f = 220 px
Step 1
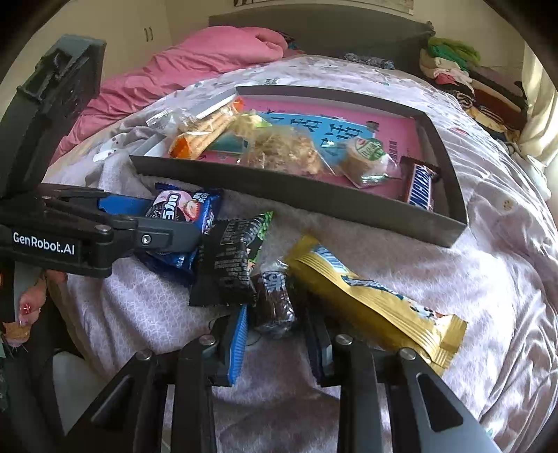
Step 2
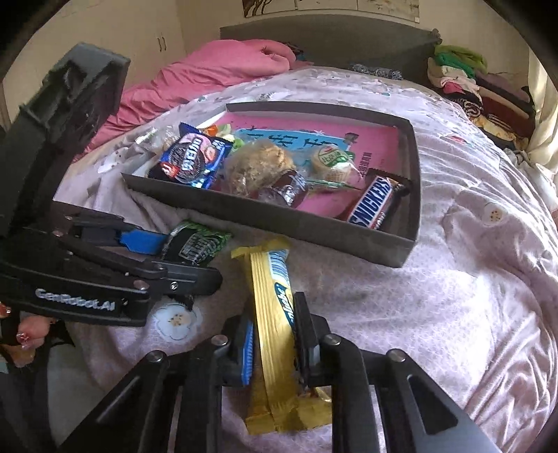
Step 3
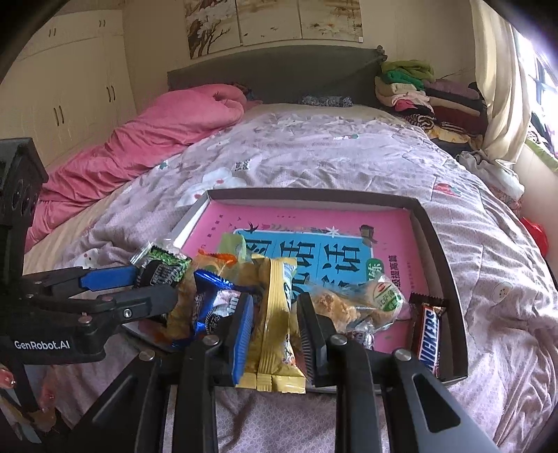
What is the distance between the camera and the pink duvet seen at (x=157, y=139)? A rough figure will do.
0.58 meters
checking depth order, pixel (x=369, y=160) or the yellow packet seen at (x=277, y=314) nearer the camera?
the yellow packet seen at (x=277, y=314)
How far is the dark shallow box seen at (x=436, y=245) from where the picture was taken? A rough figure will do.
0.18 meters
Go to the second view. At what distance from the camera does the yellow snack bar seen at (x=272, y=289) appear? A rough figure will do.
0.10 meters
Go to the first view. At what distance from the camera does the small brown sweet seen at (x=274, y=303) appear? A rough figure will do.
0.10 meters
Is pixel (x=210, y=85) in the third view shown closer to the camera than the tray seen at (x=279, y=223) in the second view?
no
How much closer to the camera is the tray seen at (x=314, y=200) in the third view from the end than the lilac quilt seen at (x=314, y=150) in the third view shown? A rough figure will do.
0.37 meters
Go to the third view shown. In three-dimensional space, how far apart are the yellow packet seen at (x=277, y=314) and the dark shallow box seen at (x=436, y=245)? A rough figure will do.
0.18 meters
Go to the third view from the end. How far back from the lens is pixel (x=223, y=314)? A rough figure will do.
0.11 meters
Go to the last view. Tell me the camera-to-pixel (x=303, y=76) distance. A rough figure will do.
1.45 meters
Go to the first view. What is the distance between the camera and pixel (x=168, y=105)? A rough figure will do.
0.36 meters
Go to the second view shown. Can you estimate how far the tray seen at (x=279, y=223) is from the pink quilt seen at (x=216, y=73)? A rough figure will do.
0.81 meters
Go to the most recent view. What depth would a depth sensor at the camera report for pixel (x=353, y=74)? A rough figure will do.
1.34 meters
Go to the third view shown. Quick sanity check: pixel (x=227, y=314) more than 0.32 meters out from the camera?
no
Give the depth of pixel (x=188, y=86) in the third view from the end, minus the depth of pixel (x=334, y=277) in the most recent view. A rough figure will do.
0.27 meters
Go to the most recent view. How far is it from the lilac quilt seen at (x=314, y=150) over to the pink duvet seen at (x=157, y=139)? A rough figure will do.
0.51 meters
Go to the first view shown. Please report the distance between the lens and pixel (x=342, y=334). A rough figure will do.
0.08 meters
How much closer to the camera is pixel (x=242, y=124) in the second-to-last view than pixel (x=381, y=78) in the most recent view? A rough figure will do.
0.92 meters
